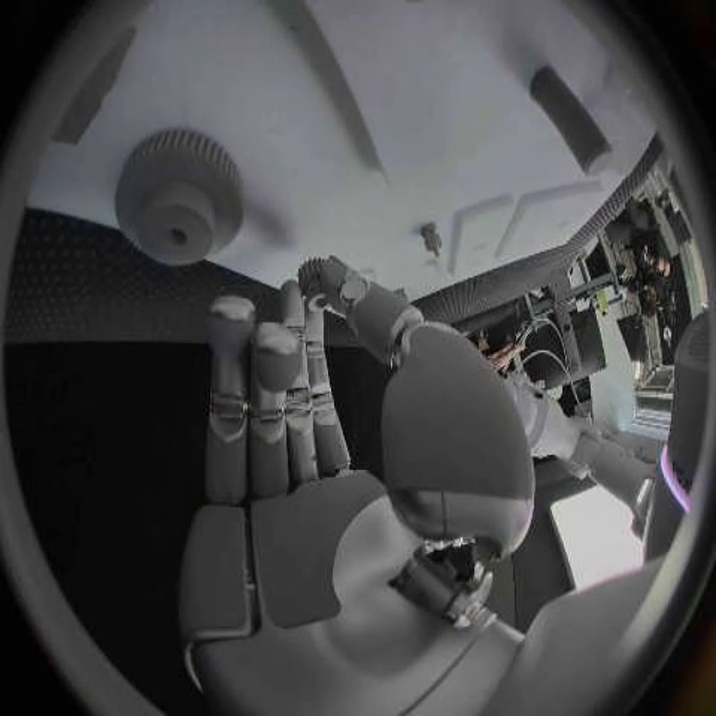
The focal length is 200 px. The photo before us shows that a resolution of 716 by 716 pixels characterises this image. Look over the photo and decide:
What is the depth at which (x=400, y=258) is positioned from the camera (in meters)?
0.183

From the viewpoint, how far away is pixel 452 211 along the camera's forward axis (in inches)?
5.00

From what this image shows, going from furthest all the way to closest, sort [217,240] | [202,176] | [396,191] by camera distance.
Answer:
[396,191] → [217,240] → [202,176]

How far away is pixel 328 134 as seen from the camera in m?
0.067

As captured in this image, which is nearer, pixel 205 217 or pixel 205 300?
pixel 205 217

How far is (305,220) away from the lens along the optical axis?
0.366 feet

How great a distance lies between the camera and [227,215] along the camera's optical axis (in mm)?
72

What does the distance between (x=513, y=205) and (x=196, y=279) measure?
26.6 centimetres

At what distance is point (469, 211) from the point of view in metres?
0.126

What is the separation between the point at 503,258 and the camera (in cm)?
22.3

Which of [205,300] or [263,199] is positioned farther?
[205,300]

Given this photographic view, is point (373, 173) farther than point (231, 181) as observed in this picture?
Yes

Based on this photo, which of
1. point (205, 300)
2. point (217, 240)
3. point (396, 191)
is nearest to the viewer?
point (217, 240)

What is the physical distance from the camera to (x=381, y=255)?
0.562 ft

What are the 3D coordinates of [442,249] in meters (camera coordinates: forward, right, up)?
(0.179, 0.091, 0.087)

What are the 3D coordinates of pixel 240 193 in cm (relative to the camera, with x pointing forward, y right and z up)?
(6.9, -4.9, 5.8)

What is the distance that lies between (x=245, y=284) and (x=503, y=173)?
0.690ft

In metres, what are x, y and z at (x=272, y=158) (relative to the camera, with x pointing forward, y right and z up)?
(0.069, -0.036, 0.072)

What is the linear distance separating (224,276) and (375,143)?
13.3 centimetres

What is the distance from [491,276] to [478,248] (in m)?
0.164

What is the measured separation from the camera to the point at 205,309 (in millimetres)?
165

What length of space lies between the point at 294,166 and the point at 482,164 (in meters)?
0.109

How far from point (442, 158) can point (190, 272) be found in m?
0.176
